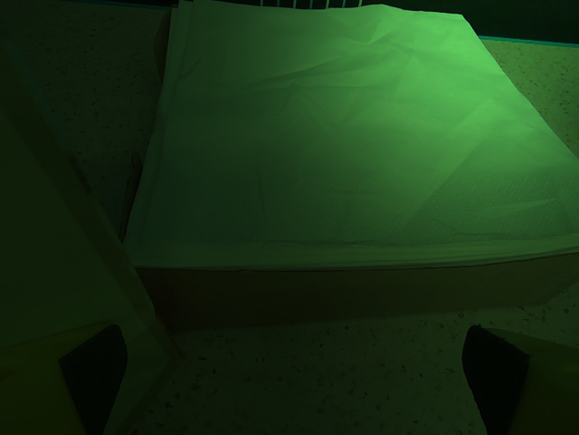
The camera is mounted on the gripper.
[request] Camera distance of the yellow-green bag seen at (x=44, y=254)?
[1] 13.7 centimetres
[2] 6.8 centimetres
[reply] 2
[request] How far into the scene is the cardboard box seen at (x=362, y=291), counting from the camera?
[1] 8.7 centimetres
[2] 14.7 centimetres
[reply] 2
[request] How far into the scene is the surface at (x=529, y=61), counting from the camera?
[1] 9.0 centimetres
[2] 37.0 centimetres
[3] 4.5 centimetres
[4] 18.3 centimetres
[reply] 2
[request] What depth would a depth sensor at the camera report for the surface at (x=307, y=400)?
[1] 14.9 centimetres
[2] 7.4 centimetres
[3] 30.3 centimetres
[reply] 1
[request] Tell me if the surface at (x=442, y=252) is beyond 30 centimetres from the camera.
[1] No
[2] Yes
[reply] 1
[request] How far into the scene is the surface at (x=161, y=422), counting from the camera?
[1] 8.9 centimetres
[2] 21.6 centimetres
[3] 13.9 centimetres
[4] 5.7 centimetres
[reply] 3
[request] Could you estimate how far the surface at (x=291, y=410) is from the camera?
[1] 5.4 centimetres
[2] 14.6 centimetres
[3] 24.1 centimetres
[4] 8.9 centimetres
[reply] 2
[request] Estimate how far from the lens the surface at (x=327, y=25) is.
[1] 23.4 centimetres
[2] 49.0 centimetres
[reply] 1
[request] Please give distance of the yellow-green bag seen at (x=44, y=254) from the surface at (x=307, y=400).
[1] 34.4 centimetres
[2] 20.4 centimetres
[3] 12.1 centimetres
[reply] 3
